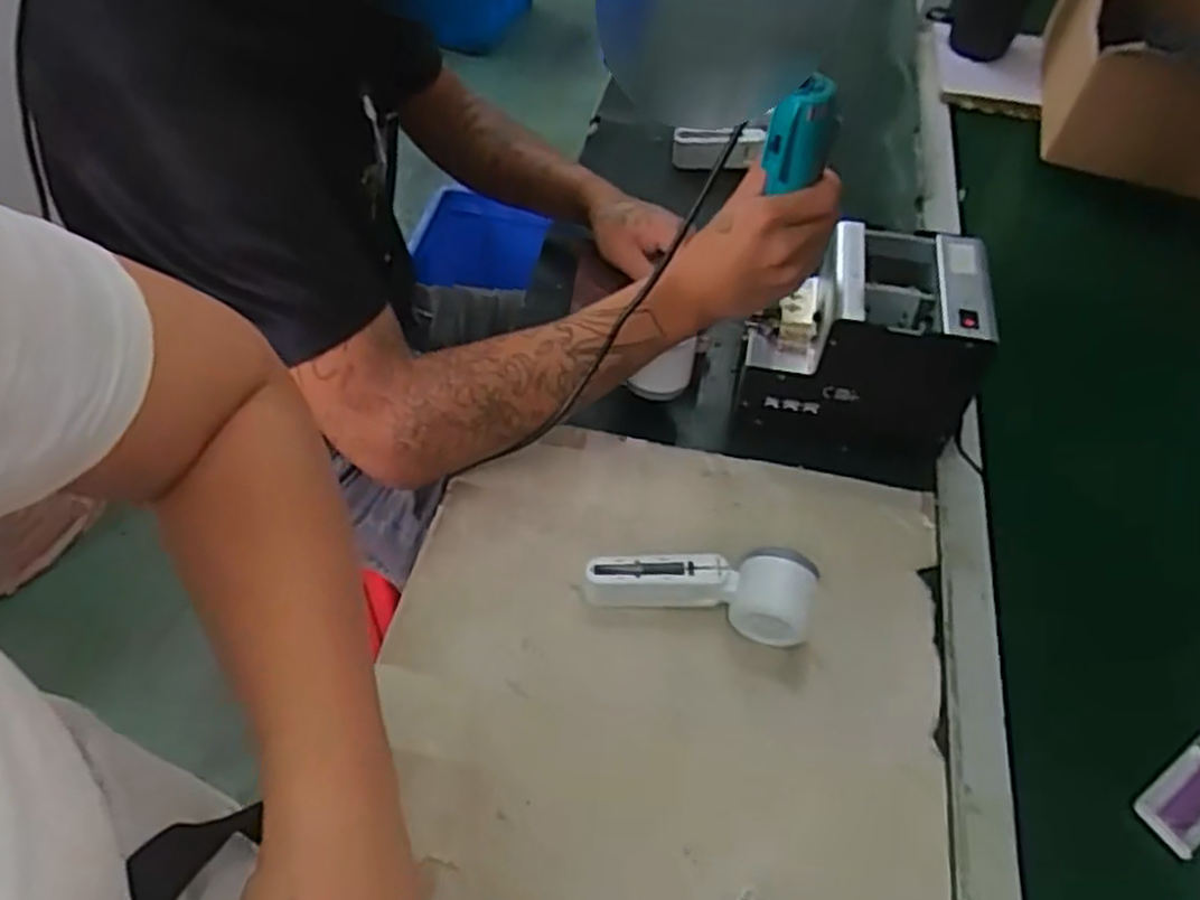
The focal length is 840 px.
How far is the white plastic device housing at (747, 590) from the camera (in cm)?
61.0
